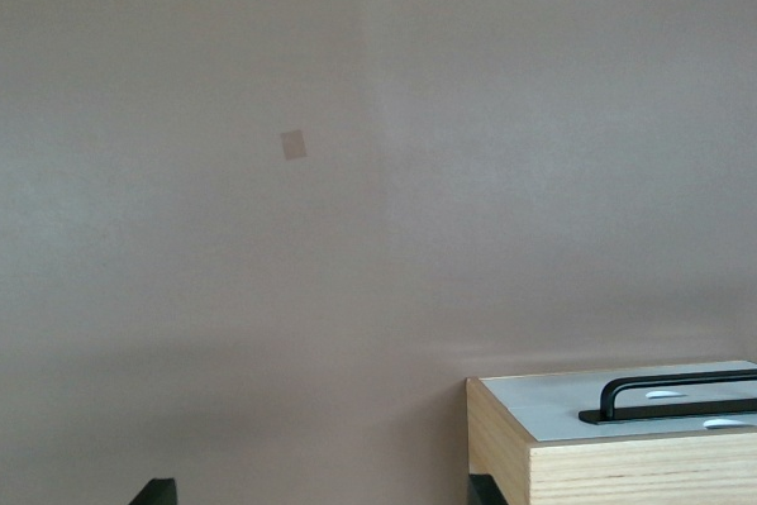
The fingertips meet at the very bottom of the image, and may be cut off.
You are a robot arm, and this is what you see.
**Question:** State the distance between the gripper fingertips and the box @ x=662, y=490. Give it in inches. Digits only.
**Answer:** 13.4

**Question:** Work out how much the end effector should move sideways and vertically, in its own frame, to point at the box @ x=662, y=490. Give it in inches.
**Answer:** 9.8 right, then 4.1 down

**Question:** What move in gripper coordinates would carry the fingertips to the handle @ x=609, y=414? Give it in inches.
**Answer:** 9.0 right, then 2.3 down, then 9.9 forward

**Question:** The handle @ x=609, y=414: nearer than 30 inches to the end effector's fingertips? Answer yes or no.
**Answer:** Yes.

